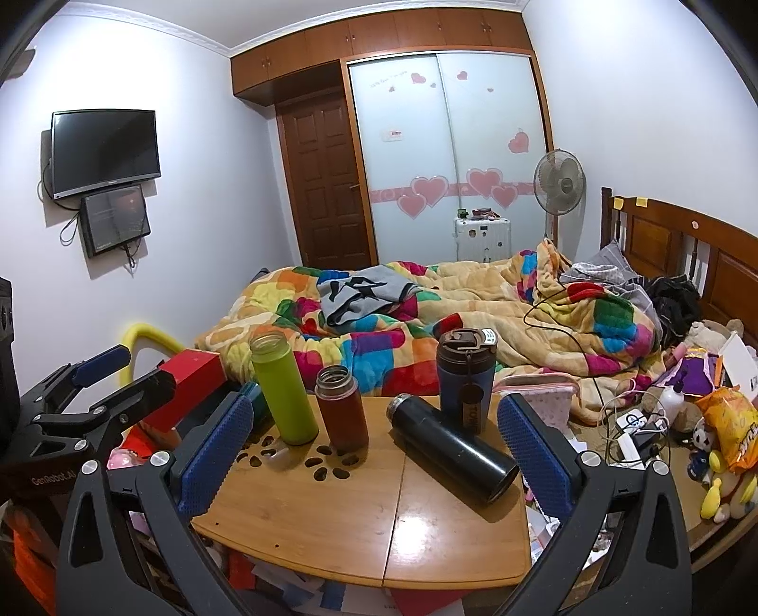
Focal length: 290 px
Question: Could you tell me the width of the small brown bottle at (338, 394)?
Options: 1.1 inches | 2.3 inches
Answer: 2.3 inches

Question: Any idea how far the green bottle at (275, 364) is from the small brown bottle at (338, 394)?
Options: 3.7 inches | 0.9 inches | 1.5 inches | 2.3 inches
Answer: 3.7 inches

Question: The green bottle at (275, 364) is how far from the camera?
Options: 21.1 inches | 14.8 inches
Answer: 14.8 inches

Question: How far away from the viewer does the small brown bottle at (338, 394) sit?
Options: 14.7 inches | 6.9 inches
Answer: 14.7 inches

